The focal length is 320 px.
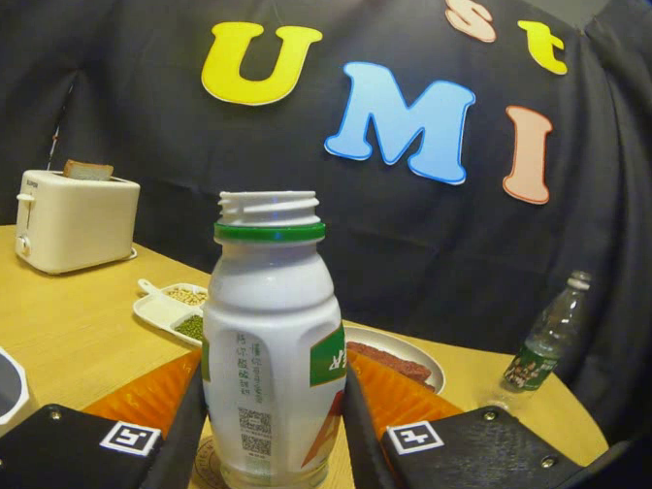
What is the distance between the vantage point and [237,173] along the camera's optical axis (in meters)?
0.78

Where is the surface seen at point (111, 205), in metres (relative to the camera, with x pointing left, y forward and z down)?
(0.400, 0.496, -0.081)

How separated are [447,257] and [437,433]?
0.72 m

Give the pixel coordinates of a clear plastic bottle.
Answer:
(546, 337)

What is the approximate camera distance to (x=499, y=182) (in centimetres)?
70.7

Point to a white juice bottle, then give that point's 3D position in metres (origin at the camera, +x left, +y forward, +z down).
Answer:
[270,352], at (0.016, 0.094, 0.039)

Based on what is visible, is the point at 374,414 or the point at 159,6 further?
the point at 159,6

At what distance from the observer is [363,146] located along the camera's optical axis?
2.425 feet

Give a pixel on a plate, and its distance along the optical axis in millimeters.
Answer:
[436, 376], 364 millimeters

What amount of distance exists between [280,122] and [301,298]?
76.6 centimetres

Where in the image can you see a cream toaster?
[76,220]

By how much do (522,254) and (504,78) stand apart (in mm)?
553

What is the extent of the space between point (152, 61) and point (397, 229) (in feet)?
3.21

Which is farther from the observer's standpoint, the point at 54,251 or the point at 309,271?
the point at 54,251

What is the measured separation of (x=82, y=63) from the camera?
782 millimetres

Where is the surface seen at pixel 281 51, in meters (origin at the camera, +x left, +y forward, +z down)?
(0.103, 0.737, -0.621)

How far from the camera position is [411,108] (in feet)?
2.34

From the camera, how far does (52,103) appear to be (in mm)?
735

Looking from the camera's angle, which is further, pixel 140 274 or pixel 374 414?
pixel 140 274

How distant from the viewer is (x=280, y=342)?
0.09 metres

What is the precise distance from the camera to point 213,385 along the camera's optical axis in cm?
10.2

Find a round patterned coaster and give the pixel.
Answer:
[211, 465]
